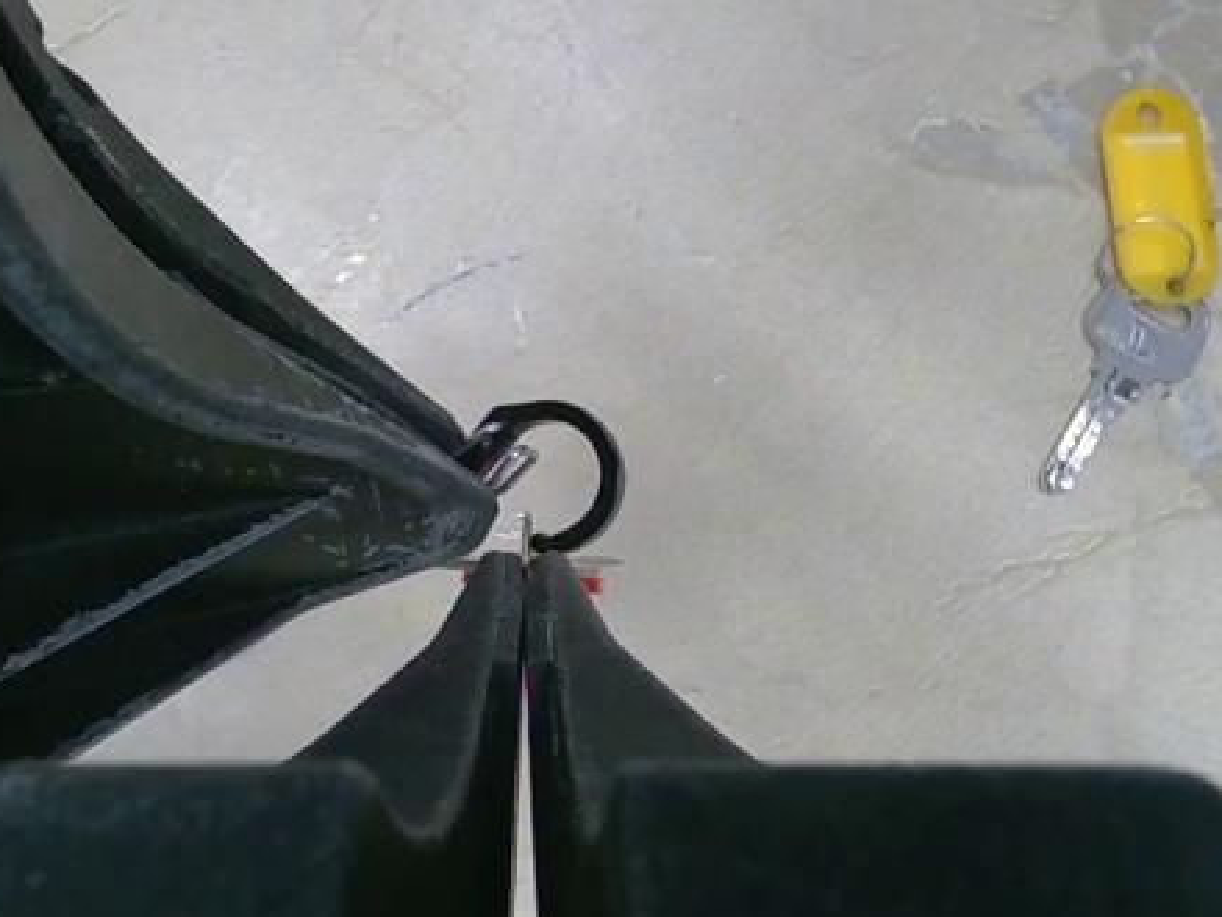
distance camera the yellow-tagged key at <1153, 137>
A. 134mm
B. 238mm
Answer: B
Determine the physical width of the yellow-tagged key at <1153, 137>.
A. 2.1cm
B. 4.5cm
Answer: A
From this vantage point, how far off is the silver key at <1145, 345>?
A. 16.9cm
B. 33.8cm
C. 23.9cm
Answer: C
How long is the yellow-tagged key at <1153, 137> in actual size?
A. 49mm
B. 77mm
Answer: A
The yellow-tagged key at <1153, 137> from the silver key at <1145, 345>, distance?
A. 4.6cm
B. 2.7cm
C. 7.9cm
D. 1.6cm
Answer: A
